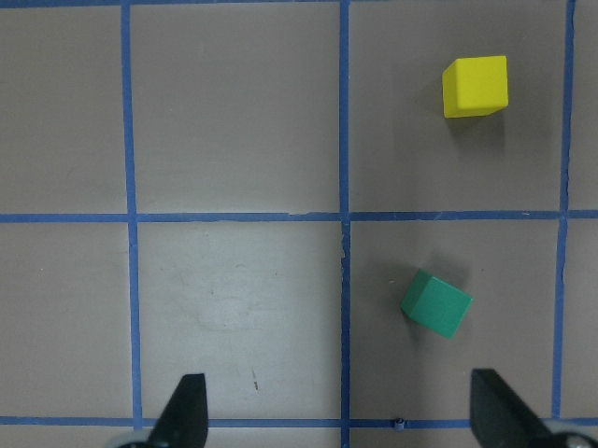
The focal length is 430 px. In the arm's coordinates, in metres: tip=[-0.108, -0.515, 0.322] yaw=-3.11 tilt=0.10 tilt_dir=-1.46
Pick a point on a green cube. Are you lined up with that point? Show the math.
Green cube: at (434, 303)
Where the gripper would land: (317, 271)
Offset right in the picture ~ 0.116 m
Offset up in the picture ~ -0.028 m
Picture right, in the arm's axes = (cos(yaw), sin(yaw)) = (cos(-3.11), sin(-3.11)) = (-1.000, -0.032)
Picture up, in the arm's axes = (-sin(yaw), cos(yaw)) = (0.032, -1.000)
Move = offset right * picture right + offset up * picture up = 0.116 * (-1.000, -0.032) + (-0.028) * (0.032, -1.000) = (-0.117, 0.024) m
Target = tip + move = (-0.108, -0.515) + (-0.117, 0.024) = (-0.225, -0.491) m
Distance to move = sqrt((-0.117)**2 + 0.024**2) = 0.119 m
Lined up (within 0.02 m)? 0.119 >= 0.02, so no
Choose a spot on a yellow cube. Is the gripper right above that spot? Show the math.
Yellow cube: at (474, 81)
Where the gripper would land: (317, 271)
Offset right in the picture ~ 0.156 m
Offset up in the picture ~ 0.191 m
Picture right, in the arm's axes = (cos(yaw), sin(yaw)) = (cos(-3.11), sin(-3.11)) = (-1.000, -0.032)
Picture up, in the arm's axes = (-sin(yaw), cos(yaw)) = (0.032, -1.000)
Move = offset right * picture right + offset up * picture up = 0.156 * (-1.000, -0.032) + 0.191 * (0.032, -1.000) = (-0.150, -0.196) m
Target = tip + move = (-0.108, -0.515) + (-0.150, -0.196) = (-0.258, -0.711) m
Distance to move = sqrt((-0.150)**2 + (-0.196)**2) = 0.247 m
Lined up (within 0.02 m)? 0.247 >= 0.02, so no
